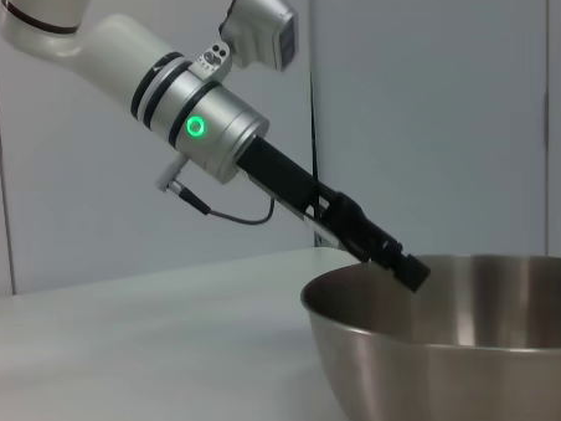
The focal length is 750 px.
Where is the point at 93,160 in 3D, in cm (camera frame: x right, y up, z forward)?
(-22.2, 5.9, 89.5)

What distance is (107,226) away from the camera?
35.96 inches

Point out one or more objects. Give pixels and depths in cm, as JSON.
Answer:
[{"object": "bowl", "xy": [494, 391], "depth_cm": 36.4}]

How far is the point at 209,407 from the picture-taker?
0.526 metres

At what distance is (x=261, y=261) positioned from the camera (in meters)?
1.004

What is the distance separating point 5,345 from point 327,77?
551 millimetres

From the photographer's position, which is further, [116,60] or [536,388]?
[116,60]

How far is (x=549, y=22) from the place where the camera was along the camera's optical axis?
2.283 ft

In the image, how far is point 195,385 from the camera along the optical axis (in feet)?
1.862

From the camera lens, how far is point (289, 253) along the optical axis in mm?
1042

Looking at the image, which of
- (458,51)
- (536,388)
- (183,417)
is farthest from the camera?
(458,51)

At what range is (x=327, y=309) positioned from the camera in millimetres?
489

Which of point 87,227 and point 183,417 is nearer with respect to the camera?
point 183,417

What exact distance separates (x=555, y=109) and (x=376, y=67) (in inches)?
10.91

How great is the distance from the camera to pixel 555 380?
1.172 ft

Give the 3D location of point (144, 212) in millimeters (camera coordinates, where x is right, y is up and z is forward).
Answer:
(-169, -3, 935)

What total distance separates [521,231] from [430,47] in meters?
0.232
